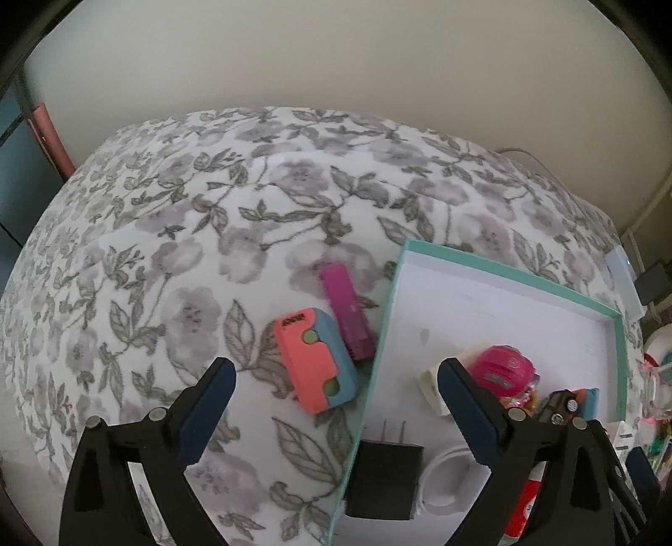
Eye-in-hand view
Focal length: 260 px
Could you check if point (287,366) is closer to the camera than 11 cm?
nope

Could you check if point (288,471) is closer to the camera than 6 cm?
nope

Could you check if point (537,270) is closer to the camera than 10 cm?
nope

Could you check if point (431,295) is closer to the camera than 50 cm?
yep

